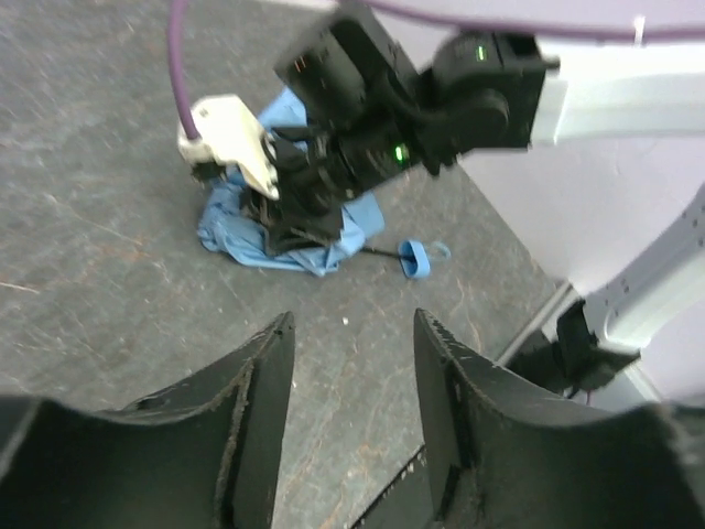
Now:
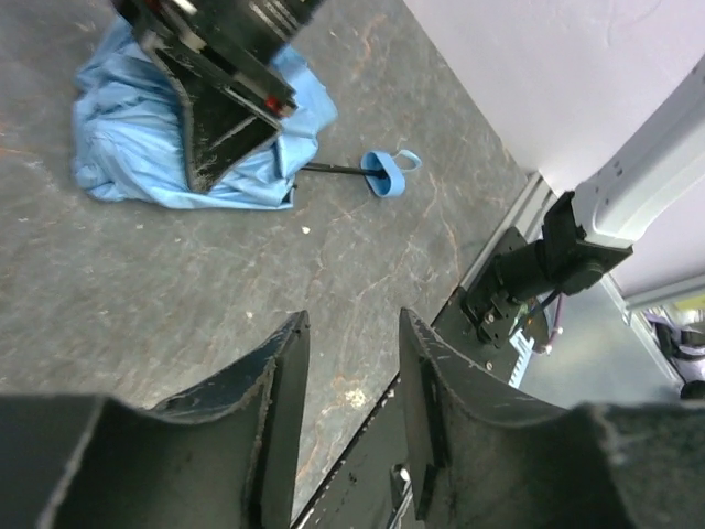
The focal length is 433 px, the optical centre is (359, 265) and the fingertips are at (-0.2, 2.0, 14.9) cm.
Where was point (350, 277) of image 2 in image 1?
[380, 362]
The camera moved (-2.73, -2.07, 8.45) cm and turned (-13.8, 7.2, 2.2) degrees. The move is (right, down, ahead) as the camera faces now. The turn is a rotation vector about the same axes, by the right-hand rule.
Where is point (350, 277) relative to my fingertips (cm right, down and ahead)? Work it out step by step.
Same point in image 1: (380, 362)
Lens distortion: small
Corrected for the turn = (380, 362) rotated by (13.8, -7.2, -2.2) degrees = (327, 256)
Shift in x = 327 − 350 = -23 px
Pixels from centre = 327 − 359 = -32 px
Depth = (focal length × move right − pixels from centre × move ahead) ÷ shift = (433 × (-2.73) − (-32) × 8.45) ÷ (-23) = (-1182.09 − (-270.4)) ÷ (-23) = -911.69 ÷ (-23) = 39.6 cm
Right of the camera = (x − centre x) × depth ÷ focal length = (350 − 359) × 39.6 ÷ 433 = -0.8 cm
Down from the camera = (y − centre y) × depth ÷ focal length = (277 − 265) × 39.6 ÷ 433 = 1.1 cm
Offset = (right, down, depth) − fingertips = (-0.8, 1.1, 39.6) − (-0.2, 2.0, 14.9) = (-0.6, -0.9, 24.7) cm
Between the fingers? no
